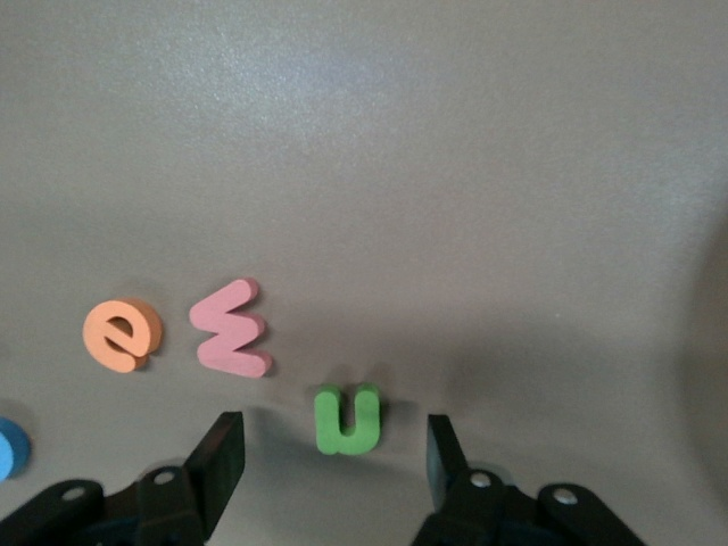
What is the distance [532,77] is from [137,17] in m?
0.139

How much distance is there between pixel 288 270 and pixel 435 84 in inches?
3.25

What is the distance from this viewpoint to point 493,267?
15.6 centimetres

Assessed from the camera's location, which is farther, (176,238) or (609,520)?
(176,238)

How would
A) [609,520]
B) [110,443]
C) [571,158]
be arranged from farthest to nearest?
[110,443]
[571,158]
[609,520]

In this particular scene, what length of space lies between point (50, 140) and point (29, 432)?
0.115m

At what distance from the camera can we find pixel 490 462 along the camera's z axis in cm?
16.4

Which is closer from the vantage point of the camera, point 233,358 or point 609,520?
point 609,520

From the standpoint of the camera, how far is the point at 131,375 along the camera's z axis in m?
0.169

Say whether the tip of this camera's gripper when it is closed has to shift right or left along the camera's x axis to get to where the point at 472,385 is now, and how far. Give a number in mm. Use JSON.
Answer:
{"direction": "right", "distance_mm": 50}

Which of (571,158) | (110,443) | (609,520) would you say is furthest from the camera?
(110,443)

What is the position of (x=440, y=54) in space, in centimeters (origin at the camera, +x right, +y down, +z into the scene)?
(2.5, -7.5, 14.9)

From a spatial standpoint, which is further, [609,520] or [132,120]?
[132,120]

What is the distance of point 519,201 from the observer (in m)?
0.153

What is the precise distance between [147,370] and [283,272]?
0.066 metres

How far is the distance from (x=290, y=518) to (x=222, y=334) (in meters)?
0.079

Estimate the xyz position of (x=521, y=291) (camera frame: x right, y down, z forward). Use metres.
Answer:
(0.055, 0.006, 0.156)

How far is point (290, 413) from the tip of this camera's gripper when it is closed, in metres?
0.020

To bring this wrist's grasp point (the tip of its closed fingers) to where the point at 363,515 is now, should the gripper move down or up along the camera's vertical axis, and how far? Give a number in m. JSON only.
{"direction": "down", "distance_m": 0.034}

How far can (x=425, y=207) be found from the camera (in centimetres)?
15.5

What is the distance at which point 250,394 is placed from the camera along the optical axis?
0.547 feet

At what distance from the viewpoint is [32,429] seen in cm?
17.4

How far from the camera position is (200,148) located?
157 millimetres

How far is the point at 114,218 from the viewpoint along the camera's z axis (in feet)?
0.531

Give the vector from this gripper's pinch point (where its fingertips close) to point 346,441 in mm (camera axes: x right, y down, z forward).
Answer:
(3, 0, -6)

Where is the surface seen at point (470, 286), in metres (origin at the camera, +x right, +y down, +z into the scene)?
(0.037, 0.004, 0.157)

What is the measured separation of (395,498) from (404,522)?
0.035 feet
